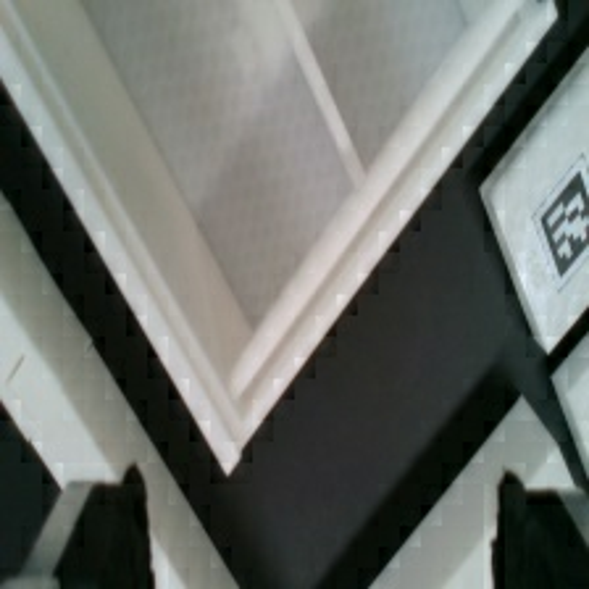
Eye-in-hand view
(1) If I'm looking through this camera, how far away is pixel <379, 477>?
Solution: It's roughly 8.6in from the lens.
(2) Of the point near <251, 316> and pixel <156, 198>, which lies nearer to the camera?
Solution: Pixel <156, 198> is closer to the camera.
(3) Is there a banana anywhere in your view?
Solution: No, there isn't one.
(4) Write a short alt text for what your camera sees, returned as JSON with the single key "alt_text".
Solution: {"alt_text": "Corner of a white, shallow-walled container on a dark surface, with pale panels around it and dark gripper fingers at the bottom edge."}
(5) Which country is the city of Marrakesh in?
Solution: Morocco
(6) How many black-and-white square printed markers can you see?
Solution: You can see one black-and-white square marker.
